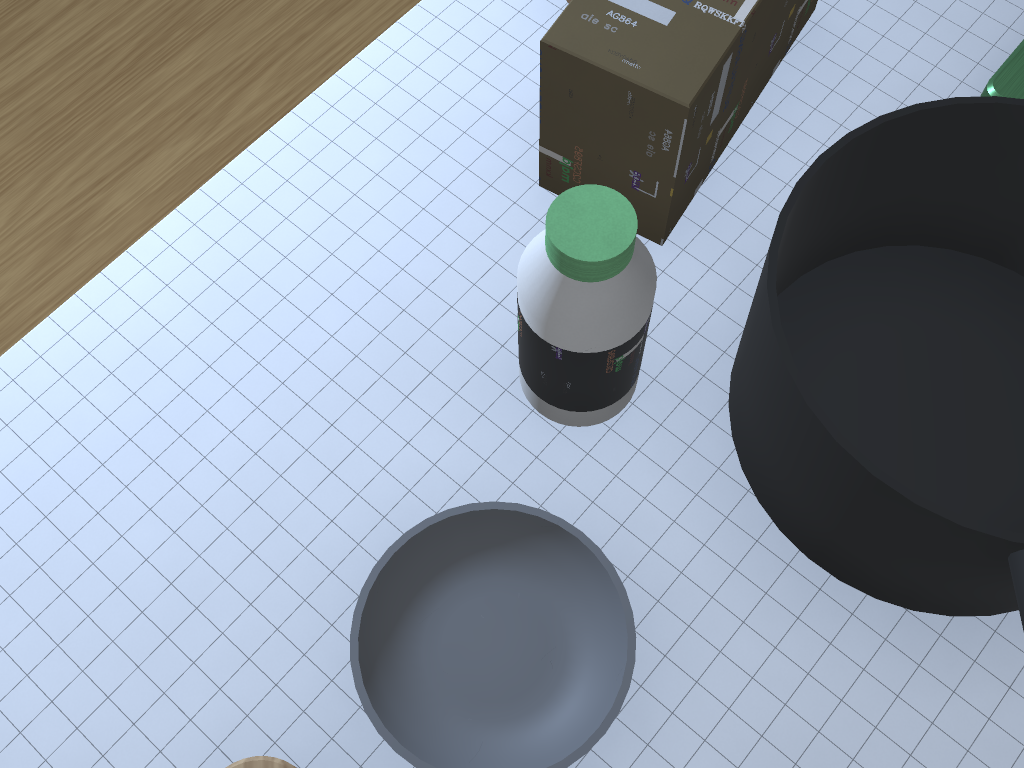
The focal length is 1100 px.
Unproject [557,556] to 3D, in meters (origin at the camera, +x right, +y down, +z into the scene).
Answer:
(0.017, 0.065, 0.413)

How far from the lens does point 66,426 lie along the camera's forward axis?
45.1 cm

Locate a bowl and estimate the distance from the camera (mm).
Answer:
[492,640], 407 mm

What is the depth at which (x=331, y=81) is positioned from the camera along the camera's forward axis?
0.53 m

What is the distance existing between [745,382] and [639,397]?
0.06 meters

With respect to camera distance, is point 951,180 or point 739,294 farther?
point 739,294

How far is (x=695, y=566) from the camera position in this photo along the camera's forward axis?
422 millimetres

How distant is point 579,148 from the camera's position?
457mm

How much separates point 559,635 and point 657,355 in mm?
126

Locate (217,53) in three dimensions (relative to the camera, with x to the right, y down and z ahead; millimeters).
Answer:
(-427, -479, 1591)

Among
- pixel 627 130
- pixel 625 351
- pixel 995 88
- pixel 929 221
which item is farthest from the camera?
pixel 995 88

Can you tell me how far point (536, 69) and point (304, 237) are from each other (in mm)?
141

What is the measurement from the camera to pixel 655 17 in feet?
1.37

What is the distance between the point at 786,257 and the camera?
0.43 m

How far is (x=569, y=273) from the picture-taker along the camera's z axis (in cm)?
36.1

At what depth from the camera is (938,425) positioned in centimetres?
44.1

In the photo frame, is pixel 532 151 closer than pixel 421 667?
No

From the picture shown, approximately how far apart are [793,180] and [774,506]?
0.16 m
